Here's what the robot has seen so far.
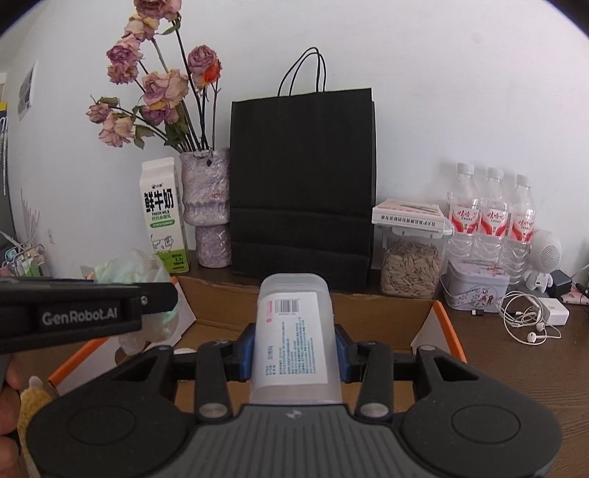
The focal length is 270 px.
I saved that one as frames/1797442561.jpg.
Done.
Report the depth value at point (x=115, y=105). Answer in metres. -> 0.440
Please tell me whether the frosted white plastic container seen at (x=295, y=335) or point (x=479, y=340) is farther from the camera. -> point (x=479, y=340)
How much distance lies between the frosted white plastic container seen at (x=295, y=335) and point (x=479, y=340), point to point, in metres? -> 0.326
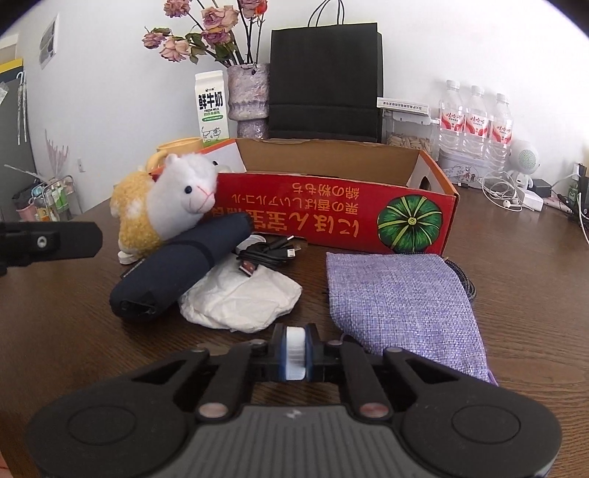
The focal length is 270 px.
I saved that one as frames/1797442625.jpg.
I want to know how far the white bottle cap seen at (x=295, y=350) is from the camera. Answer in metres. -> 0.107
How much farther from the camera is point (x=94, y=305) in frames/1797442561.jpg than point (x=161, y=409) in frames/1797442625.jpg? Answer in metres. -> 0.034
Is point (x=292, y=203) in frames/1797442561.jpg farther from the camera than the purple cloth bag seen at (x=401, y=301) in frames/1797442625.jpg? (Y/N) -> Y
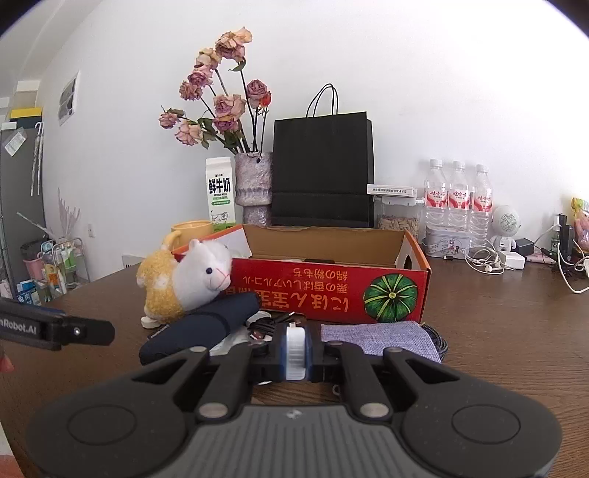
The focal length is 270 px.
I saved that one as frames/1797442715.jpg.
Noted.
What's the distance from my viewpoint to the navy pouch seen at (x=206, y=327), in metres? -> 0.233
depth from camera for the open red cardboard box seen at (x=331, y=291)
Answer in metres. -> 0.296
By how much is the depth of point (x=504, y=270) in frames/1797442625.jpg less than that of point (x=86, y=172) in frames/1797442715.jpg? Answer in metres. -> 1.006
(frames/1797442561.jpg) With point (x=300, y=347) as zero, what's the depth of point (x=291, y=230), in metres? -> 0.355
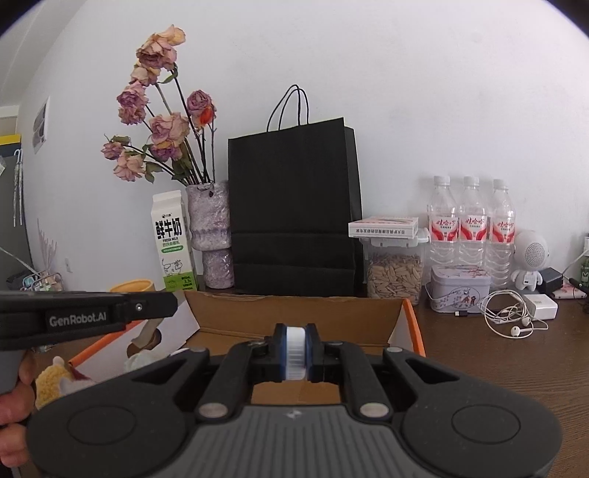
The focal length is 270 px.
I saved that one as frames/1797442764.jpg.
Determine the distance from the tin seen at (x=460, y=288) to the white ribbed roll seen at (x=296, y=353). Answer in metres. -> 0.391
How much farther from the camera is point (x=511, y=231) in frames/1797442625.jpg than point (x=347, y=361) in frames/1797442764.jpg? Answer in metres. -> 0.226
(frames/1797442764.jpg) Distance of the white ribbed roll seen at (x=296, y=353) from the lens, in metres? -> 0.107
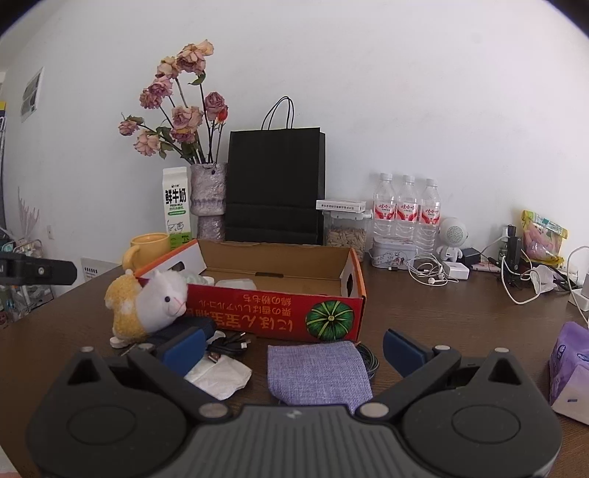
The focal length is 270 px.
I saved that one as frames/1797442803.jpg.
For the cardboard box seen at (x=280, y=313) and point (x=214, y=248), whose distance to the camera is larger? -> point (x=214, y=248)
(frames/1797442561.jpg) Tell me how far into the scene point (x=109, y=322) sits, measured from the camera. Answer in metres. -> 0.093
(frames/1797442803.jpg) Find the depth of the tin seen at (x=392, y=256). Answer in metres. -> 0.625
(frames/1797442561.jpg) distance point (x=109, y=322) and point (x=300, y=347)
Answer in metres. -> 0.081
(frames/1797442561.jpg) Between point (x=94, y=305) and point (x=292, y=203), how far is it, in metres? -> 0.385
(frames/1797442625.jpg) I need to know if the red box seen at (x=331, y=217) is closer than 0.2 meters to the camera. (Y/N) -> N
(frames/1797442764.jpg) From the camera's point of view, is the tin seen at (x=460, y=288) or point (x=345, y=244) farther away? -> point (x=345, y=244)
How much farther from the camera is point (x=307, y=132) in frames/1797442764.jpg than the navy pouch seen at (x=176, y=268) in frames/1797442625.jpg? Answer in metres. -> 0.265
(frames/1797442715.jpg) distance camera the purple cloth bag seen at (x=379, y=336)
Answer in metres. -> 0.222
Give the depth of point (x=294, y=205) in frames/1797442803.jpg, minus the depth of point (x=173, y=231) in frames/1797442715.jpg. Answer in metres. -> 0.135
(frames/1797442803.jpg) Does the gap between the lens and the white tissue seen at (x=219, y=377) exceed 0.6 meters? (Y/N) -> N
